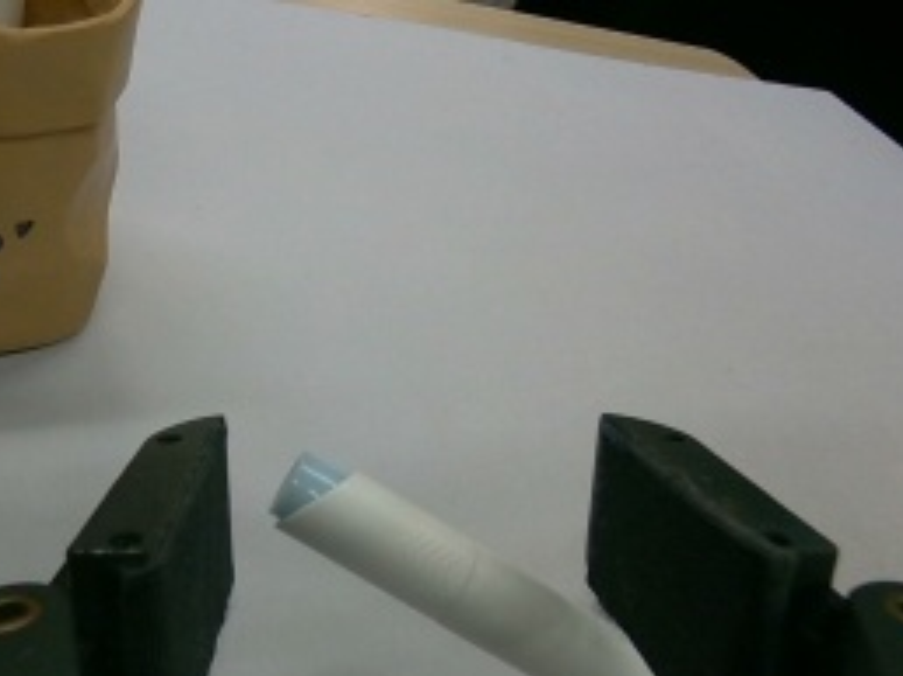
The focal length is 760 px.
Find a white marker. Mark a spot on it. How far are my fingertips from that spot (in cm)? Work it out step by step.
Where the fingertips would meet: at (413, 471), depth ≈ 11.4 cm
White marker: at (341, 516), depth ≈ 10.4 cm
Forward = object depth - fingertip depth = 10.4 - 11.4 = -1.0 cm
Right of the fingertips ≈ -1.1 cm
Down from the fingertips ≈ 0.6 cm
Straight-line distance = sqrt(forward^2 + right^2 + down^2) = sqrt((-1.0)^2 + (-1.1)^2 + 0.6^2) = 1.6 cm
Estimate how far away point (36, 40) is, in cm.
11.9
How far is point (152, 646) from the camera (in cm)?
6.8
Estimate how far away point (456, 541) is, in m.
0.092
